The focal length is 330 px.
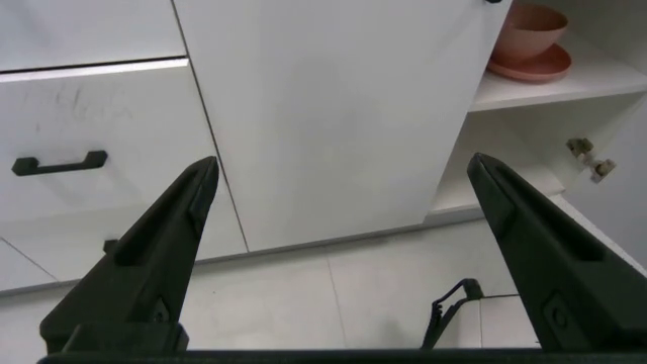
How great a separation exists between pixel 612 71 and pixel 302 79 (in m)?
0.60

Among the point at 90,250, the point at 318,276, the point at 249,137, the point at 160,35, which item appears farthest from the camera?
the point at 318,276

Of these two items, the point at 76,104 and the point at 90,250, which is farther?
the point at 90,250

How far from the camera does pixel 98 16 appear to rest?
0.32 meters

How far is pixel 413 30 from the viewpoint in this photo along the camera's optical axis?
39.2 centimetres

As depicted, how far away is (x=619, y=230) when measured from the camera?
2.285 ft

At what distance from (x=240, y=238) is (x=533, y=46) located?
627mm

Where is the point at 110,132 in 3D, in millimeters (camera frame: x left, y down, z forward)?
(262, -69, 402)

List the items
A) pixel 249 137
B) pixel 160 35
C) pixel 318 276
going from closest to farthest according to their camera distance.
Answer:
pixel 160 35 → pixel 249 137 → pixel 318 276

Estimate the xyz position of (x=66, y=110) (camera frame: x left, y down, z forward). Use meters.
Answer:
(0.295, -0.089, 0.372)

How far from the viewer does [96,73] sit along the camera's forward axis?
0.35 meters

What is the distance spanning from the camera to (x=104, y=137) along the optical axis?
40.6 cm

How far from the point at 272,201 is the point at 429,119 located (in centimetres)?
28.8

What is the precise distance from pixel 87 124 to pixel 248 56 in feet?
0.69

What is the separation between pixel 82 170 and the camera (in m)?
0.44

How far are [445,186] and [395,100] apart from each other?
1.265 ft

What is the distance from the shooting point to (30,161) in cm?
40.4

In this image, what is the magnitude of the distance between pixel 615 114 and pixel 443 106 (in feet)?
1.43

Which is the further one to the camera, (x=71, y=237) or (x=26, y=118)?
(x=71, y=237)

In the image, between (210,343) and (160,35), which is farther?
(210,343)

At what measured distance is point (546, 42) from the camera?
0.56m

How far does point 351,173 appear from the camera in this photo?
55.8cm

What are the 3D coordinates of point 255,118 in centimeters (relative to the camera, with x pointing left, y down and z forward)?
(9.1, -9.3, 43.9)
